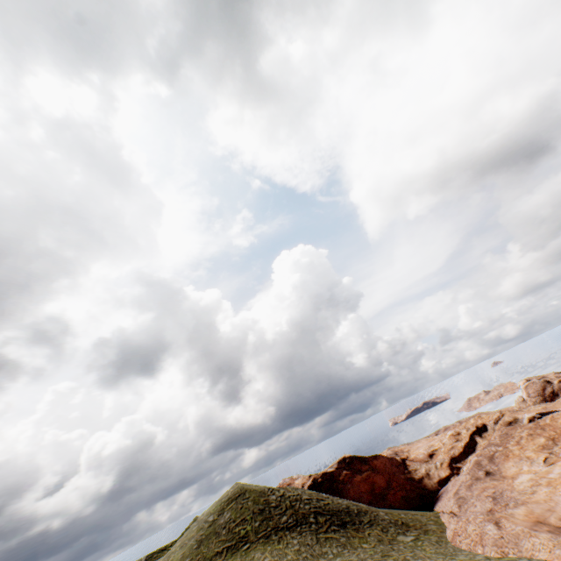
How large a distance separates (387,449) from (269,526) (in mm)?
51691

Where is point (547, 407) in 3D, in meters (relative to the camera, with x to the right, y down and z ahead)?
(51.41, 24.40, 54.03)

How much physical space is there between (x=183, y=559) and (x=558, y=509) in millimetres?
30633

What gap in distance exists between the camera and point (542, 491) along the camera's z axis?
23516 millimetres

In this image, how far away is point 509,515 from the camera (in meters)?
21.5

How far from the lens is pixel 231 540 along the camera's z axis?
83.9ft

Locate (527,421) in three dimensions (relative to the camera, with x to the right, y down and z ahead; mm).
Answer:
(36754, 20956, 41781)

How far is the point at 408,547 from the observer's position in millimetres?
22531

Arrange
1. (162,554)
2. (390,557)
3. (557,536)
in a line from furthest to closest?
(162,554) > (390,557) > (557,536)

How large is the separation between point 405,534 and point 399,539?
137 cm

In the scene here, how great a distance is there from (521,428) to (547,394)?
3881 cm

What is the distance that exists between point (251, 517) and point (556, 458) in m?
33.2

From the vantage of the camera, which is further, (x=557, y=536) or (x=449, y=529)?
(x=449, y=529)

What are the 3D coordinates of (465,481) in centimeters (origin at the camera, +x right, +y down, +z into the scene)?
(2144, 2338, 3259)

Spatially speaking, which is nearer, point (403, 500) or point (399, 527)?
point (399, 527)

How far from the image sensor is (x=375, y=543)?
23953 millimetres

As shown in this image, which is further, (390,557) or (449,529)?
(449,529)

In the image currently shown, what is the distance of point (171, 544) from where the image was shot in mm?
44688

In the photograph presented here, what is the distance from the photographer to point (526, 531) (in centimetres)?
1848

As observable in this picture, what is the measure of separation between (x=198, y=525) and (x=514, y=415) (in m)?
51.4

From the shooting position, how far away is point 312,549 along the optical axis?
2320 centimetres

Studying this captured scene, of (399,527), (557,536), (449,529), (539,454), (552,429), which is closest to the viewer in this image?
(557,536)

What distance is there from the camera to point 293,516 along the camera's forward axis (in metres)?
27.4
